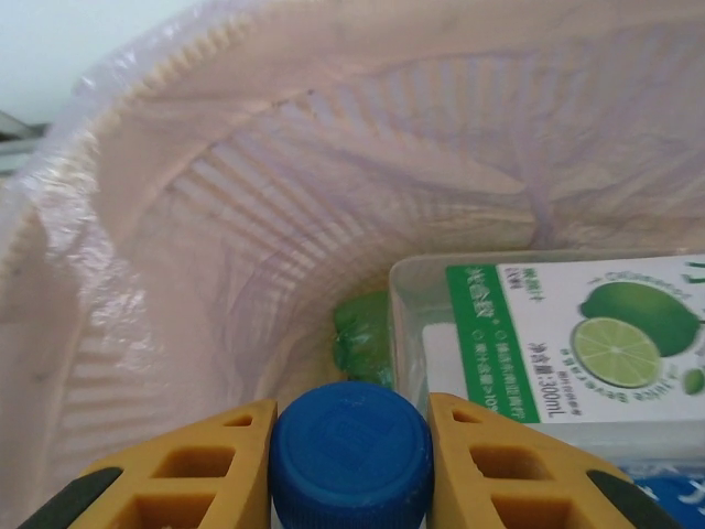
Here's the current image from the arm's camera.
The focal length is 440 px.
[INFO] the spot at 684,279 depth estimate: 0.138 metres.
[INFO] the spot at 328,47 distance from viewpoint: 0.082 metres.
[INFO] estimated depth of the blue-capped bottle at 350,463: 0.074 metres.
